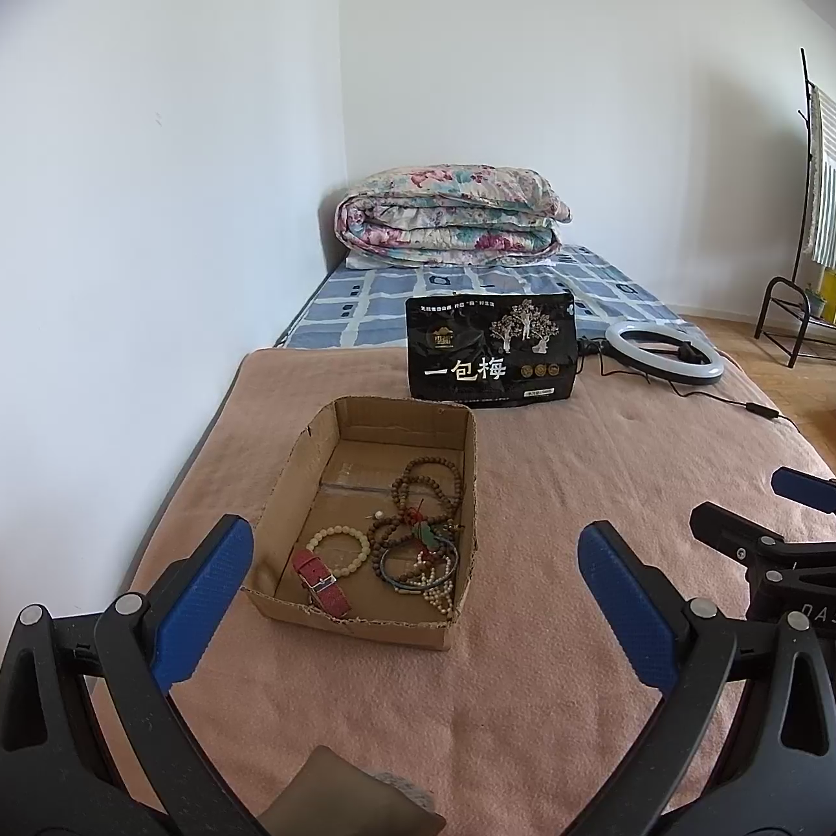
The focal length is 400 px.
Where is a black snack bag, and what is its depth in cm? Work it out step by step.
Location: (475, 349)
Edges: (490, 295), (493, 406)
Span in pixels = √((493 − 490)² + (406 − 295)²) = 111 px
Actual span ≈ 15.1 cm
Depth = focal length × actual span ÷ span in pixels = 400 × 15.1 ÷ 111 = 54.4 cm
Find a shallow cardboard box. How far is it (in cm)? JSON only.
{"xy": [343, 465], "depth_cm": 44.5}
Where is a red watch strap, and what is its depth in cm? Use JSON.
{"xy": [314, 573], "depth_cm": 27.2}
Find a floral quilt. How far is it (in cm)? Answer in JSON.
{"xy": [447, 214], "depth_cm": 112.1}
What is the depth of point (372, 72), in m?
1.19
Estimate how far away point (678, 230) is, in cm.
148.1
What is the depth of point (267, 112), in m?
0.63
